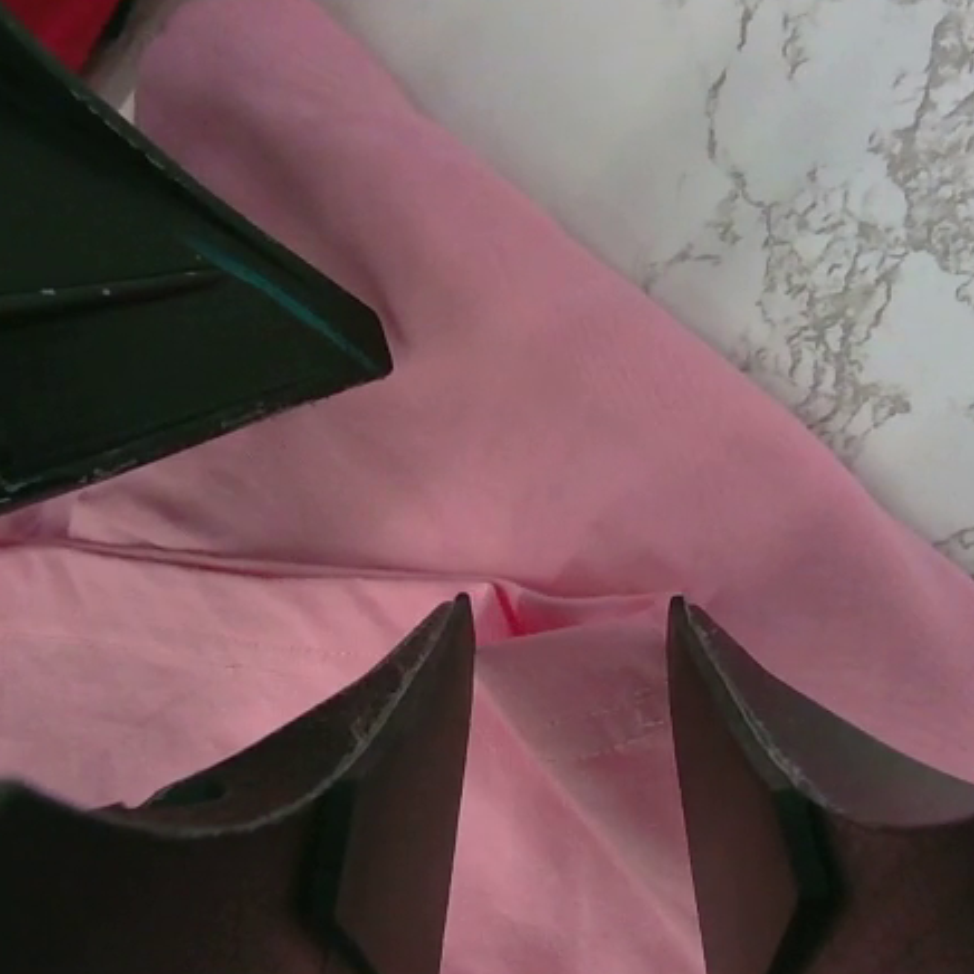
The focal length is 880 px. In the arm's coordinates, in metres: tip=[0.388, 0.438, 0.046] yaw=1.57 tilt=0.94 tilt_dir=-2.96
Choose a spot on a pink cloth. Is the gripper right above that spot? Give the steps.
Pink cloth: at (561, 459)
Where the gripper would land: (585, 620)
Gap right in the picture ≈ -0.005 m
Gap up in the picture ≈ 0.030 m
Picture right, in the arm's axes = (cos(yaw), sin(yaw)) = (cos(1.57), sin(1.57)) = (0.001, 1.000)
Picture up, in the arm's axes = (-sin(yaw), cos(yaw)) = (-1.000, 0.001)
Move = gap right · picture right + gap up · picture up = -0.005 · (0.001, 1.000) + 0.030 · (-1.000, 0.001) = (-0.030, -0.005) m
New position = tip + move = (0.388, 0.438) + (-0.030, -0.005) = (0.358, 0.433) m
Distance to move = √((-0.030)² + (-0.005)²) = 0.030 m
Lined up (within 0.02 m)? 0.030 ≥ 0.02, so no
